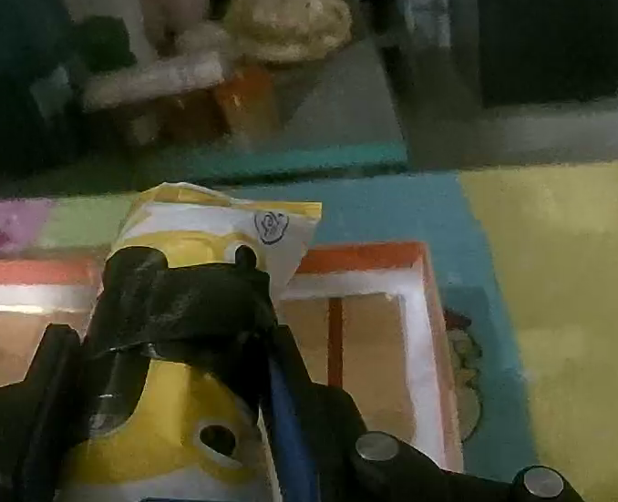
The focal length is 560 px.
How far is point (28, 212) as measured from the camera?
343mm

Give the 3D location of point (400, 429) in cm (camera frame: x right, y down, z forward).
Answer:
(3.7, 6.7, 20.5)

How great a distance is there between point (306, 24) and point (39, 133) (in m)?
0.55

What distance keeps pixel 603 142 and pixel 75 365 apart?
6.303 feet

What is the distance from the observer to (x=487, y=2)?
1560mm

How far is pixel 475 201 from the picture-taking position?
0.989 feet

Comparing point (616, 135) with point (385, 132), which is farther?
point (616, 135)

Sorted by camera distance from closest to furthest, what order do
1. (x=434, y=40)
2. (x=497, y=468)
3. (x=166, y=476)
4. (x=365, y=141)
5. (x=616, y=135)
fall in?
(x=166, y=476)
(x=497, y=468)
(x=365, y=141)
(x=616, y=135)
(x=434, y=40)

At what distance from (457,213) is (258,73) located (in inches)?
25.71

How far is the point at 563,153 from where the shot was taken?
5.422 feet

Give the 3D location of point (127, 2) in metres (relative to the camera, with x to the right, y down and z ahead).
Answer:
(-0.387, -0.553, 1.110)

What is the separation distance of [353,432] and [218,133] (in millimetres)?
869

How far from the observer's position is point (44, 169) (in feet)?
3.08

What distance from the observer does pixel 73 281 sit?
0.26 metres

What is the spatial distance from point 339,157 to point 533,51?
47.54 inches

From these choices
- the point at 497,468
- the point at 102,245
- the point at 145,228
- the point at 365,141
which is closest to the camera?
the point at 145,228

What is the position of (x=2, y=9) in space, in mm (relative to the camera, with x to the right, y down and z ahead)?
(-489, -396, 755)

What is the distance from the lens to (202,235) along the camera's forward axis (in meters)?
0.12

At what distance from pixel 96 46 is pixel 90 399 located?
1.11 meters

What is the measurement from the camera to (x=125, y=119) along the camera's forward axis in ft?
2.94

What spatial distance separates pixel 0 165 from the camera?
0.94 m

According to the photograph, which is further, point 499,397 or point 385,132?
point 385,132

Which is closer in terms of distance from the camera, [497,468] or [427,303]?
[497,468]
